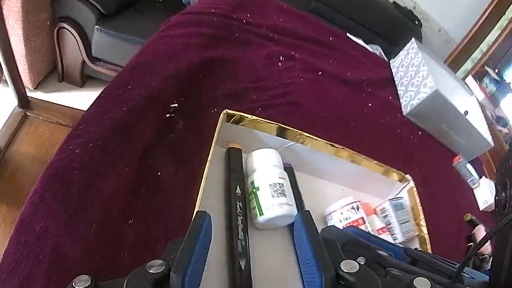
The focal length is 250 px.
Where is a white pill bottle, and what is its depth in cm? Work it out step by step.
Position in the image: (270, 189)
Opposite edges: (260, 149), (277, 228)
Size in the image = sqrt((277 - 260)^2 + (228 - 149)^2) = 81 px
Real size: about 6.3 cm
Distance = focal length * real size / size in the image = 250 * 6.3 / 81 = 19.4 cm
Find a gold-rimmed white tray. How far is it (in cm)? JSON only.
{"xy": [315, 140], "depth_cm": 22.3}
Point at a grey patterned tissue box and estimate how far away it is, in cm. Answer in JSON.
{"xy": [435, 94], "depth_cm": 36.9}
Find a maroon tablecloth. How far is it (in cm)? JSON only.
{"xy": [249, 62], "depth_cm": 32.2}
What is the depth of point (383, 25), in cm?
123.1
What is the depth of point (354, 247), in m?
0.138
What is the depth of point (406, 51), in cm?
47.1
